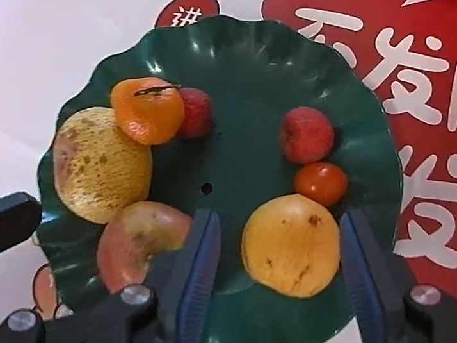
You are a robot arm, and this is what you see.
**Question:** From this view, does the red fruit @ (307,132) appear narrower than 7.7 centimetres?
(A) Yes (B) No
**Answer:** A

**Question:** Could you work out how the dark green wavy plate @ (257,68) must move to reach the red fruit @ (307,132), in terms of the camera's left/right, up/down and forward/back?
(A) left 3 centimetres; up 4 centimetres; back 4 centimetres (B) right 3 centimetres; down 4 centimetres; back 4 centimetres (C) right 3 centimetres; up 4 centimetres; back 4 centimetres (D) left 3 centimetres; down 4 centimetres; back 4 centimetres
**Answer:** B

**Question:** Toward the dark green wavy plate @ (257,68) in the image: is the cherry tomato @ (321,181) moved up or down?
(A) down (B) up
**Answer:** B

